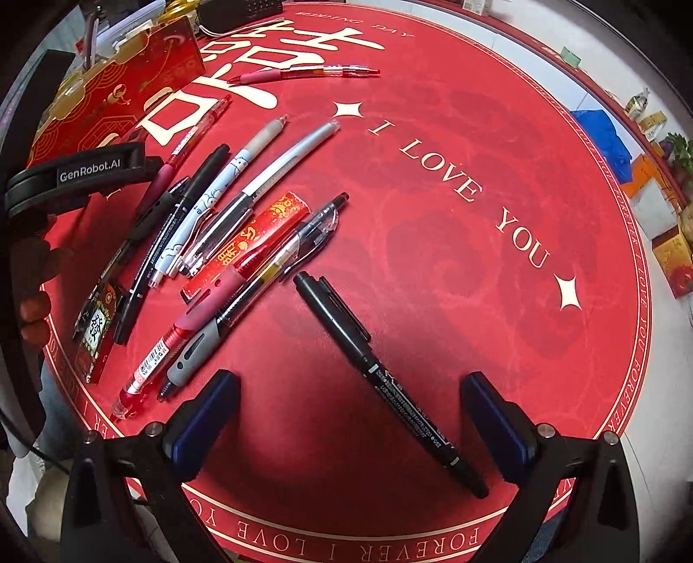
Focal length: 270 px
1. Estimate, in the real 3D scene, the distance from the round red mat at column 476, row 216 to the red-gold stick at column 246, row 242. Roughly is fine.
12 cm.
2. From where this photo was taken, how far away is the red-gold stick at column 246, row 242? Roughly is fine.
12 cm.
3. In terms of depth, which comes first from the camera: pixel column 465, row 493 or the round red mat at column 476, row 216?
Pixel column 465, row 493.
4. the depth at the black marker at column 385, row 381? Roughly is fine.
11 cm.
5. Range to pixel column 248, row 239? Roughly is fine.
12 cm.
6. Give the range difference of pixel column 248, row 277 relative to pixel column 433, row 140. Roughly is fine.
-4 cm.
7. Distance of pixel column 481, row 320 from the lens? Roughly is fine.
12 cm.
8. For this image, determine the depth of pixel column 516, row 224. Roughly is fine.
14 cm.
